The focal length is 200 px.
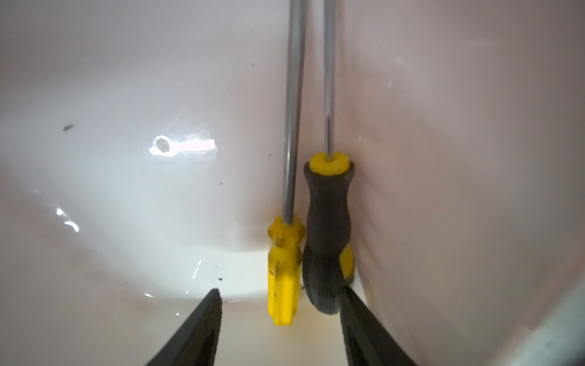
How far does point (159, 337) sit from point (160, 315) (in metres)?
0.011

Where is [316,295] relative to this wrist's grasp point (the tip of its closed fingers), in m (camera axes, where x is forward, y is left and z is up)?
(0.008, -0.015, -0.002)

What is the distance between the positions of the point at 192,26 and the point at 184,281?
12.3 centimetres

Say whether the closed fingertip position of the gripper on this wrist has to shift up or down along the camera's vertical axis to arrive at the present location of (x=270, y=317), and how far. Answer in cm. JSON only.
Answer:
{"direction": "down", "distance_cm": 3.4}

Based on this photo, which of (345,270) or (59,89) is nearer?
(59,89)

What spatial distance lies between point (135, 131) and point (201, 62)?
37 millimetres

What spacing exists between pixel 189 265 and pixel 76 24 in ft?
0.351

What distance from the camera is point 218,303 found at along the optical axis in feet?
0.282

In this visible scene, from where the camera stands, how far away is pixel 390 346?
0.062 metres

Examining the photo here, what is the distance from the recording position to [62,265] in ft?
0.316

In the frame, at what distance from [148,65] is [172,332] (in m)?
0.136

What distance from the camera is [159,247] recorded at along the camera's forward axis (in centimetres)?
11.0

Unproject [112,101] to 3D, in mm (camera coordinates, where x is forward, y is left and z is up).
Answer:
(74, 63, 28)

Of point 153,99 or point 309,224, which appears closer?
point 153,99

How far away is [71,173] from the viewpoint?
84 mm

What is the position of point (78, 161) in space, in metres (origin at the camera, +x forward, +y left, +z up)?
(0.083, 0.084, 0.008)

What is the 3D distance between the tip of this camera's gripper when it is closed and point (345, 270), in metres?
0.031

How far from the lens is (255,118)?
8.0 centimetres

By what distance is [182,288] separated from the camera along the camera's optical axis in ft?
0.417

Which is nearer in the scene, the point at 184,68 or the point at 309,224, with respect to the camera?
the point at 184,68

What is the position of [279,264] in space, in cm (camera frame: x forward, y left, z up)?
(10.5, 0.3, -3.9)

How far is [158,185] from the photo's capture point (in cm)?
9.2

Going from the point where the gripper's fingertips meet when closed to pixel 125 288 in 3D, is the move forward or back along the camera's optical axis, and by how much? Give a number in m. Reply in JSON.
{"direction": "forward", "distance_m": 0.022}

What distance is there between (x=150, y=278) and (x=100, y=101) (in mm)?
92

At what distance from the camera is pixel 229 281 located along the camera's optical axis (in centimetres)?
13.0
